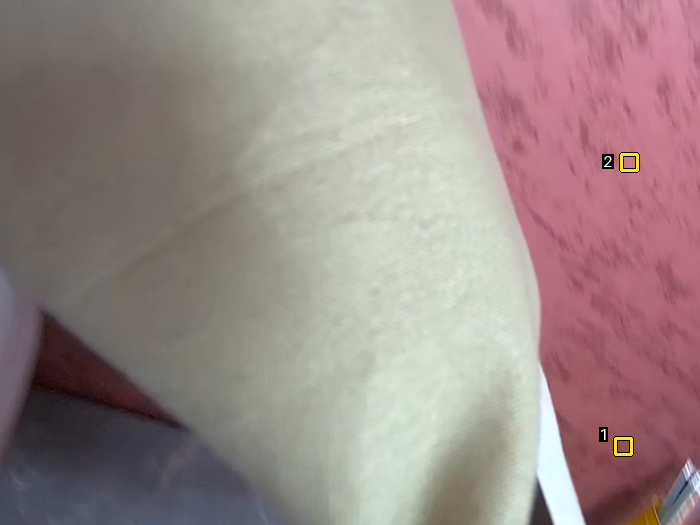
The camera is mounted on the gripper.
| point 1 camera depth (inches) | 23.6 |
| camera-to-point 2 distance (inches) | 12.7 |
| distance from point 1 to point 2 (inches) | 16.8 |
